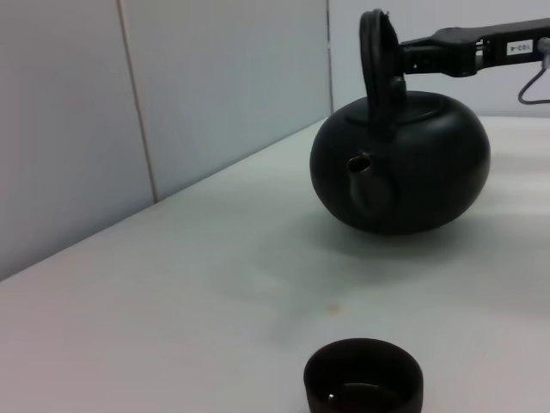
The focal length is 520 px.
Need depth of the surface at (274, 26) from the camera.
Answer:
67.9 cm
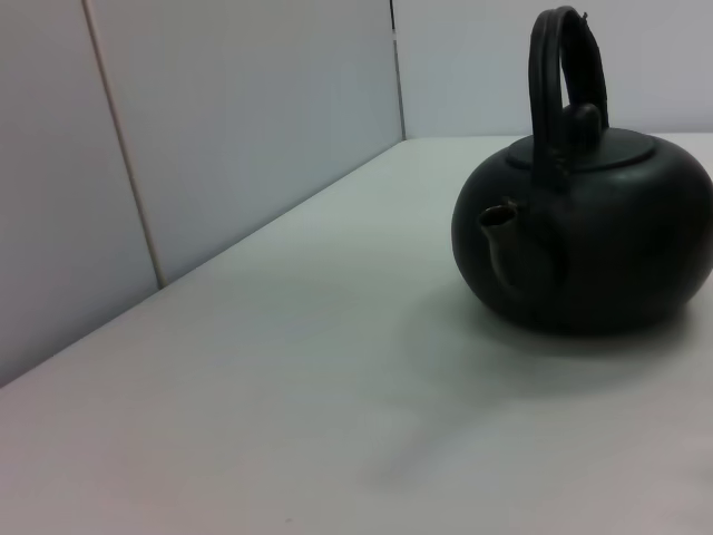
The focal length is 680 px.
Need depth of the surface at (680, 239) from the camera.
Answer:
31.2 cm
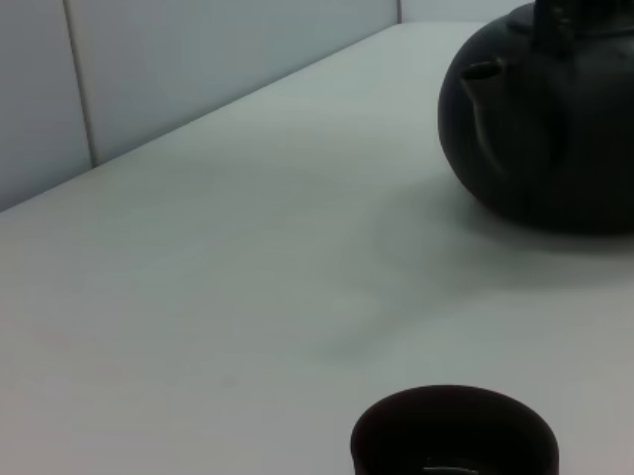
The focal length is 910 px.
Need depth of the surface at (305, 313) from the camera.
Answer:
36.4 cm
